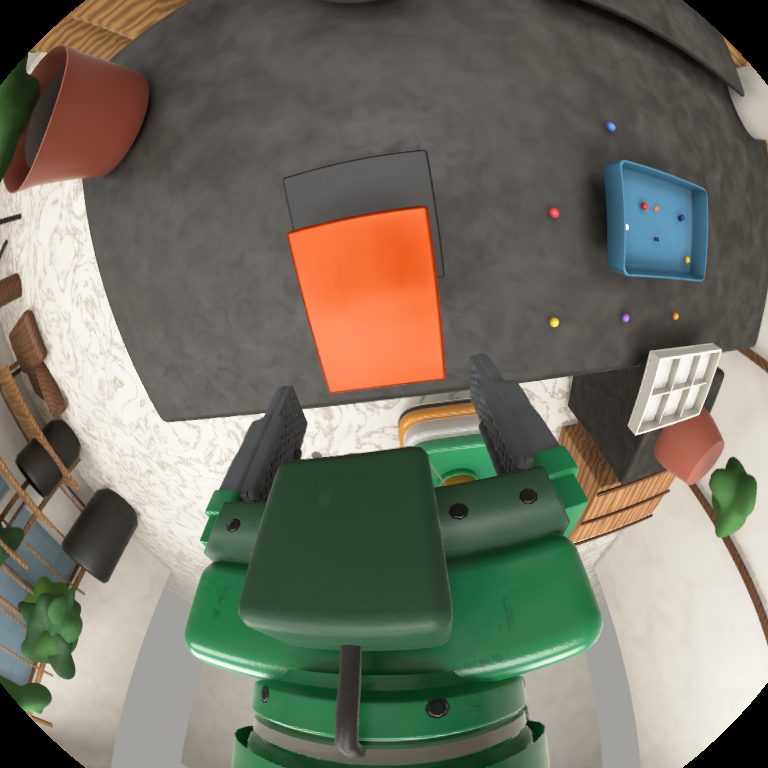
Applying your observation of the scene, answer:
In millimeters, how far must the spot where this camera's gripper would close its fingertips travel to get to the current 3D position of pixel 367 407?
1170

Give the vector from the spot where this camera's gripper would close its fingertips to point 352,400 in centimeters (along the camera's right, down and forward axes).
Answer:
(-4.4, 1.9, 25.3)

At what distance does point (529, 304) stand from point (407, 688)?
37.8 cm

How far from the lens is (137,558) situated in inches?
101.00

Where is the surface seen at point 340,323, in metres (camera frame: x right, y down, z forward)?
(-0.036, -0.049, 0.234)

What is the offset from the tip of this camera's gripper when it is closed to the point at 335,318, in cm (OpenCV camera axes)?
(-3.9, -5.8, 7.4)

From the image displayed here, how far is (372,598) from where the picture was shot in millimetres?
31

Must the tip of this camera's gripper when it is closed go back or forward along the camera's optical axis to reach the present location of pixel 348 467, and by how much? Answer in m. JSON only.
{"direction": "back", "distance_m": 0.105}

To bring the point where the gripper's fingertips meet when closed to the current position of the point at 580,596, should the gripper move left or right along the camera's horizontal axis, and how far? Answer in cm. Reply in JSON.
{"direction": "right", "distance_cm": 3.9}

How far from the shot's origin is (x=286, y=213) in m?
0.283

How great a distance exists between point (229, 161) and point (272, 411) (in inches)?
12.85

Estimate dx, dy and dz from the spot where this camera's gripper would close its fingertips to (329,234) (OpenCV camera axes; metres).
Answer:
(-0.040, -0.116, 0.039)

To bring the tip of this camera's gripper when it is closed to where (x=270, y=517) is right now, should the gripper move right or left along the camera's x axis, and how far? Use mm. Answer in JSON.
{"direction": "left", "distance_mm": 19}

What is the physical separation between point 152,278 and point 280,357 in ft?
0.789

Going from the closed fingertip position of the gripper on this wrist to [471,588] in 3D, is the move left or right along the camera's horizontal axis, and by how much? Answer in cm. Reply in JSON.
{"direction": "right", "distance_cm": 1.8}

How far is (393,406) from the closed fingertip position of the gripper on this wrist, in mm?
1160

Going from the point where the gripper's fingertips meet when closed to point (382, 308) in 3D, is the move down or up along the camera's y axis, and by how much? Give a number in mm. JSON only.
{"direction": "up", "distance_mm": 64}

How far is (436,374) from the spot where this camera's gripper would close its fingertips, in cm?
10.9

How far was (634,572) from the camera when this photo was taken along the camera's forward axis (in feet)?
5.438

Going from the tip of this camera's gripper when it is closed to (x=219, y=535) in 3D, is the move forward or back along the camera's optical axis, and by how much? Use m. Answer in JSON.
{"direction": "back", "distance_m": 0.093}
